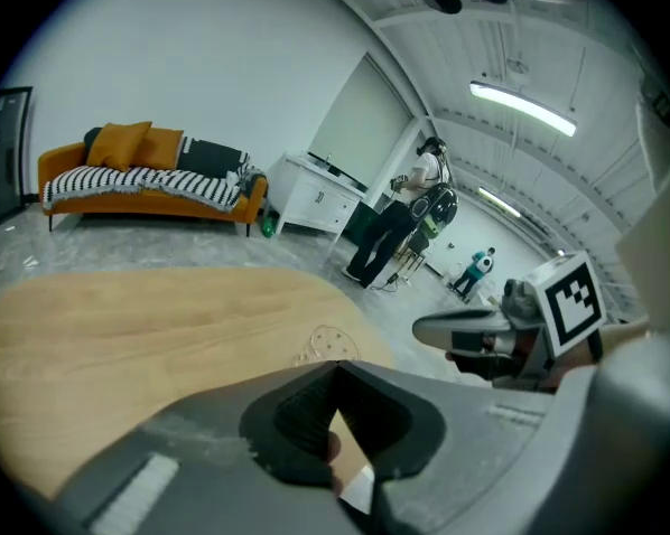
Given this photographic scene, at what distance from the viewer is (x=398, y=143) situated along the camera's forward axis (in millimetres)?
2498

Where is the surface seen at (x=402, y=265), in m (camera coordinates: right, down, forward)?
(1.268, -0.037, 3.066)

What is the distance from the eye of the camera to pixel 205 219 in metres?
1.283

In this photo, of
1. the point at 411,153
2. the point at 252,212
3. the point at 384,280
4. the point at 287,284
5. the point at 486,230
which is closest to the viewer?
the point at 287,284

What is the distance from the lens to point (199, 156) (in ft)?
3.623

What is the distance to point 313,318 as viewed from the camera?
0.391 meters

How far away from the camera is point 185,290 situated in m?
0.268

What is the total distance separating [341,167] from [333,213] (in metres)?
0.865

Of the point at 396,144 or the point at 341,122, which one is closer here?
the point at 341,122

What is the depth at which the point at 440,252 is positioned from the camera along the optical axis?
4537 mm

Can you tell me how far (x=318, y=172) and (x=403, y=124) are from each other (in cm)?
215.9

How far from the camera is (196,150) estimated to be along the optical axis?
106.7cm

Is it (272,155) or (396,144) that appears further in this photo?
(396,144)

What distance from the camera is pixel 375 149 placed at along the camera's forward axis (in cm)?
239.2

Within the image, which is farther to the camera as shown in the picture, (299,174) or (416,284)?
(416,284)

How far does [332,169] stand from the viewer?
2.249m

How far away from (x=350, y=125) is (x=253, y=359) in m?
2.658

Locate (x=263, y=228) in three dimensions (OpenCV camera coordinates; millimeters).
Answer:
(-708, -391, 1603)

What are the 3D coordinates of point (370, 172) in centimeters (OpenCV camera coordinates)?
(60.1, -161.2, 266.8)

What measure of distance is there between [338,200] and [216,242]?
137.4cm

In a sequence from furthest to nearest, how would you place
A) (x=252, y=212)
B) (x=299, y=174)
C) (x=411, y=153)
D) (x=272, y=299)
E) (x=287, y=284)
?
(x=411, y=153)
(x=299, y=174)
(x=252, y=212)
(x=287, y=284)
(x=272, y=299)

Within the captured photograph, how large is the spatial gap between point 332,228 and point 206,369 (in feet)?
6.897

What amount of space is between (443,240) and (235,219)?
5126 millimetres
